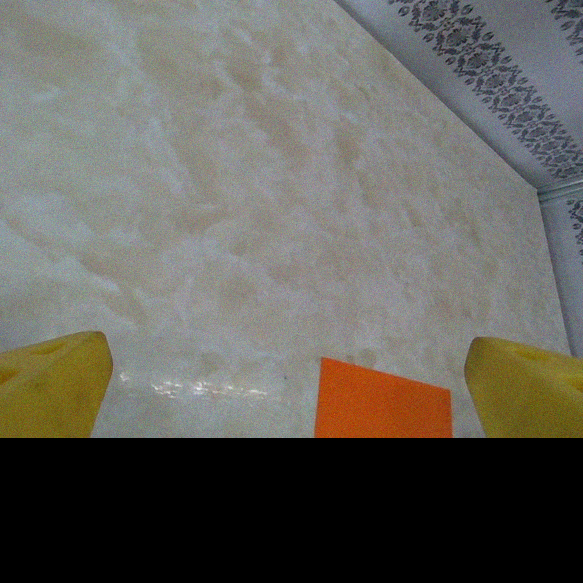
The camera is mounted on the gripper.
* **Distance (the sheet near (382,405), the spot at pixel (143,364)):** 21.7 cm
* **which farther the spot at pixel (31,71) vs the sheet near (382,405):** the sheet near (382,405)
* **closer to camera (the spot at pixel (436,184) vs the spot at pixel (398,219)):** the spot at pixel (398,219)
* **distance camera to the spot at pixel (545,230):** 80.6 cm
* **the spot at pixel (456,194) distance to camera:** 53.0 cm
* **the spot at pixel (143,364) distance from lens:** 20.4 cm
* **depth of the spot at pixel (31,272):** 18.3 cm
